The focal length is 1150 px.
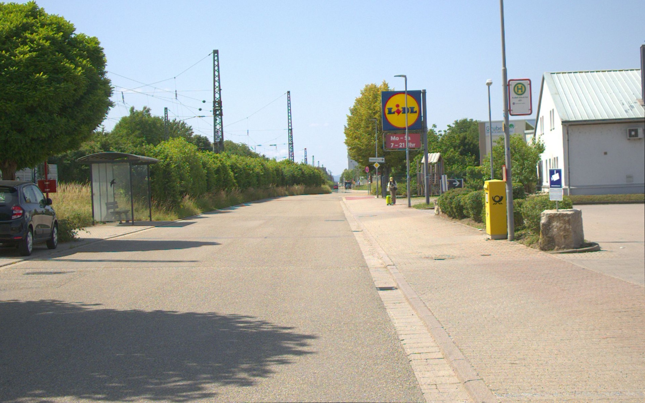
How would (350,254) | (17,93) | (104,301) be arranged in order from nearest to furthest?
(104,301), (350,254), (17,93)

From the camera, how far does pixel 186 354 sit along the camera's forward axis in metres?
10.0

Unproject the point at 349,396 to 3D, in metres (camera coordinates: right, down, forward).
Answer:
(0.20, 1.39, 8.09)

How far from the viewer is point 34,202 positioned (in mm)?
23734

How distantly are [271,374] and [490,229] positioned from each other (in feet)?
67.4

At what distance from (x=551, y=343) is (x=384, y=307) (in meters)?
3.61

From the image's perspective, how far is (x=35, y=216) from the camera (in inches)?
925

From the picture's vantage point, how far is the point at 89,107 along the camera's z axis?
92.5 feet

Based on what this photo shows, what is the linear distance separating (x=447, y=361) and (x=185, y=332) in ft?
9.83

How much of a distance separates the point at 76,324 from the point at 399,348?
3.74 metres

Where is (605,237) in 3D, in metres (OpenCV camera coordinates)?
(6.12, 0.86, 24.74)

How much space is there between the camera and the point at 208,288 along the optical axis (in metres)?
15.9

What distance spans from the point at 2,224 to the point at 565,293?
1336 cm

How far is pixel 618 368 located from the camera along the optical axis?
28.9 feet

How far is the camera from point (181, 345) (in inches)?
416

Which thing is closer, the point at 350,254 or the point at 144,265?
the point at 144,265

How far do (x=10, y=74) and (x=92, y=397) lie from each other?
19485 millimetres

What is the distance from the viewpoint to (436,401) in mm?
7869

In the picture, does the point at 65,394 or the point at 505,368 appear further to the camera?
the point at 505,368

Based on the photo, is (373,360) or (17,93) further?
(17,93)

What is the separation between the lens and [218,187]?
2593 inches

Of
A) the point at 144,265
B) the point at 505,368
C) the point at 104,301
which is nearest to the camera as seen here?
the point at 505,368

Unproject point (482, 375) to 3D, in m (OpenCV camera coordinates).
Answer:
(1.22, 1.32, 8.62)
